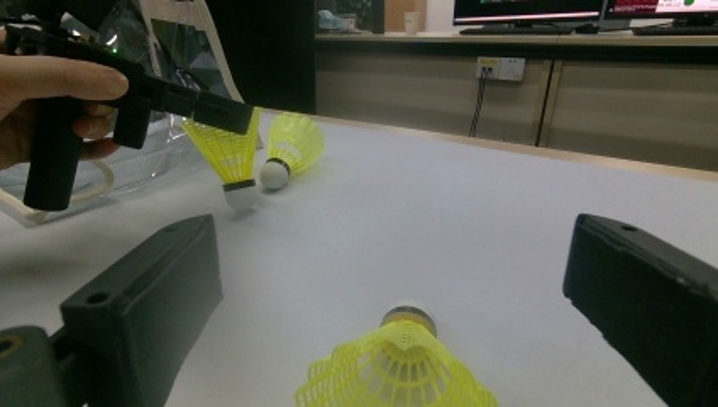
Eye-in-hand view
Question: I want to know how far the bag at (x=160, y=51) is from the camera. Measure in inches. Roughly is fine. Reply in plain English.
Answer: Close to 15 inches.

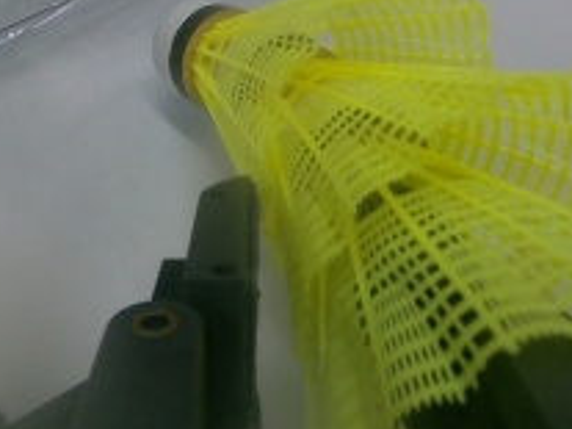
Question: I want to know how far the point at (x=482, y=256) is from the camera. Measure in inches. Roughly is fine. Reply in plain English.
Answer: Close to 3 inches.

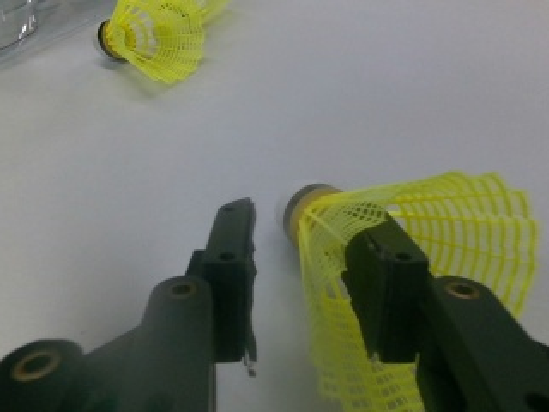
Question: I want to know how far the shuttlecock at (x=458, y=215) is from the camera. Measure in inches. Roughly is fine. Reply in plain English.
Answer: Close to 5 inches.

